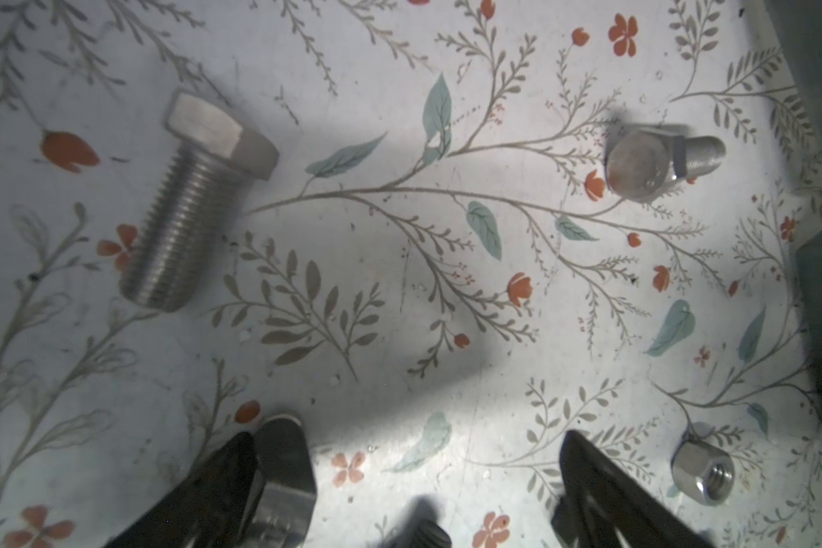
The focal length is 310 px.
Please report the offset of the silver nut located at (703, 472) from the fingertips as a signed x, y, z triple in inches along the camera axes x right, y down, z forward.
(5.5, 1.4, 1.9)
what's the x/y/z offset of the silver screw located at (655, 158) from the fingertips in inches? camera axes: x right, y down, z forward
(3.6, -3.6, 0.7)
